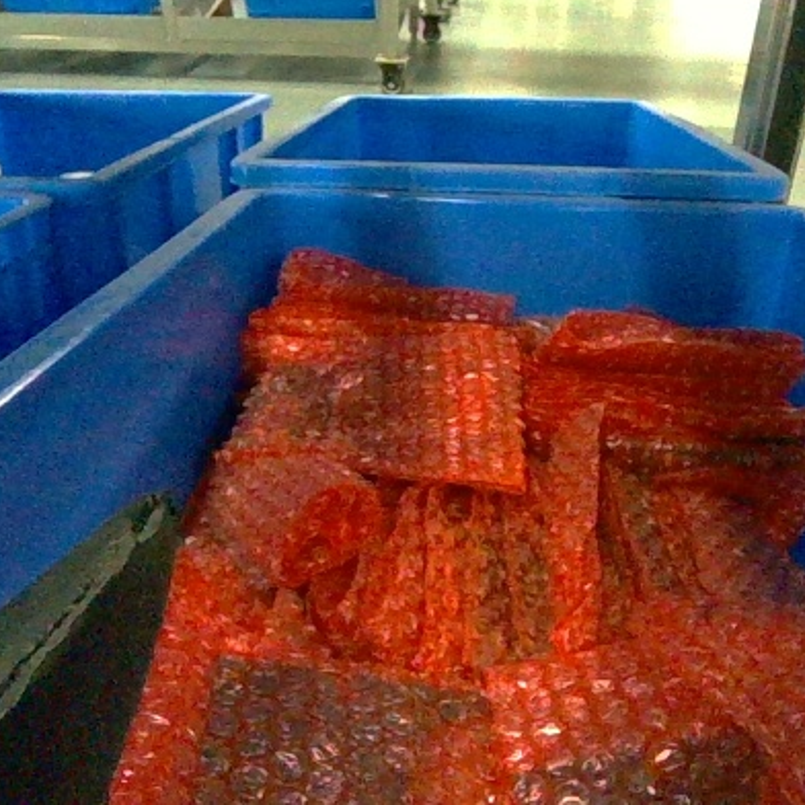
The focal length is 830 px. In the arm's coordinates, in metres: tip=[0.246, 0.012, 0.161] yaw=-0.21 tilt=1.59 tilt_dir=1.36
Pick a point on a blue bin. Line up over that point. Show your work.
Blue bin: pixel (7, 436)
Going straight down, the gripper lands: below the picture
Error right in the picture ≈ -0.137 m
Error up in the picture ≈ 0.122 m
Picture right, in the arm's axes = (cos(yaw), sin(yaw)) = (cos(-0.21), sin(-0.21)) = (0.978, -0.208)
Picture up, in the arm's axes = (-sin(yaw), cos(yaw)) = (0.208, 0.978)
Move = error right × picture right + error up × picture up = -0.137 × (0.978, -0.208) + 0.122 × (0.208, 0.978) = (-0.109, 0.148) m
Goal = tip + move = (0.246, 0.012) + (-0.109, 0.148) = (0.137, 0.160) m
Distance to move = √((-0.109)² + 0.148²) = 0.184 m
Lined up before the move (within 0.02 m)? 0.184 ≥ 0.02, so no
